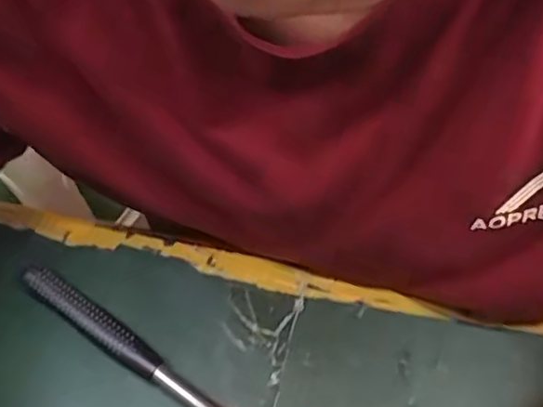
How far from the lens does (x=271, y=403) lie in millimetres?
366

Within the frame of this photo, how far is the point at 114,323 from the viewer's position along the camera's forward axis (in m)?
0.380

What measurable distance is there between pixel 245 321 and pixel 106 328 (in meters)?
0.093

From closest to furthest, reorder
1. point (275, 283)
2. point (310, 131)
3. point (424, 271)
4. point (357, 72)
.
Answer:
point (357, 72) < point (310, 131) < point (424, 271) < point (275, 283)

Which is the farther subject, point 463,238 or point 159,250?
point 159,250

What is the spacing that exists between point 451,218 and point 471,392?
0.128 meters

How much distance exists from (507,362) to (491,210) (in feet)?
0.422

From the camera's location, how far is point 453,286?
0.351 metres

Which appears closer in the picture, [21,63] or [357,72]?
[357,72]

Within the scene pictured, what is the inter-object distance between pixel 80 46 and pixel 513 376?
31.3cm

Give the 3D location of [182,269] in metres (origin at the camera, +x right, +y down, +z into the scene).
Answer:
(-0.065, 0.049, 0.422)

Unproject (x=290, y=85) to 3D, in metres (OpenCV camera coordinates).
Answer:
(0.009, -0.055, 0.272)

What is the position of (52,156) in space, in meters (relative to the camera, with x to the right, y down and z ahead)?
(-0.134, -0.029, 0.350)

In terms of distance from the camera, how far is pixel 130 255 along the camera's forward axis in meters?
0.423

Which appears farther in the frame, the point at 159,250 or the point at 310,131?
the point at 159,250

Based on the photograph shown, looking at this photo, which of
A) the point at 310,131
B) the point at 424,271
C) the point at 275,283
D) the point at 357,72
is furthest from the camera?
the point at 275,283

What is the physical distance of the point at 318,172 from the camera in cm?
30.3

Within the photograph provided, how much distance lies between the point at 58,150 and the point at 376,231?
0.636 ft

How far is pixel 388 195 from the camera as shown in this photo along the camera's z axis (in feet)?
0.988

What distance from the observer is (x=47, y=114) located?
1.040 ft

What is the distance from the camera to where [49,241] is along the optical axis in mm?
434

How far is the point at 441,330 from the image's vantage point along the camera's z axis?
0.386 meters
